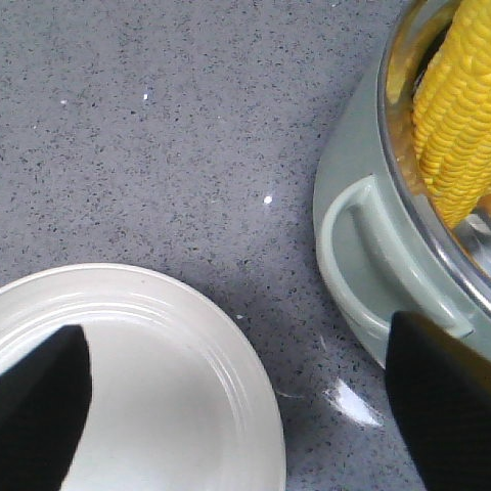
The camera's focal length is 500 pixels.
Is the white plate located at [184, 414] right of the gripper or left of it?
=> Left
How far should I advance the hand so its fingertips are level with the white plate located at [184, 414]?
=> 117 millimetres
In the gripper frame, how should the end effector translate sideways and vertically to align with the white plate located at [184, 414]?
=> 25 millimetres to the left and 125 millimetres down
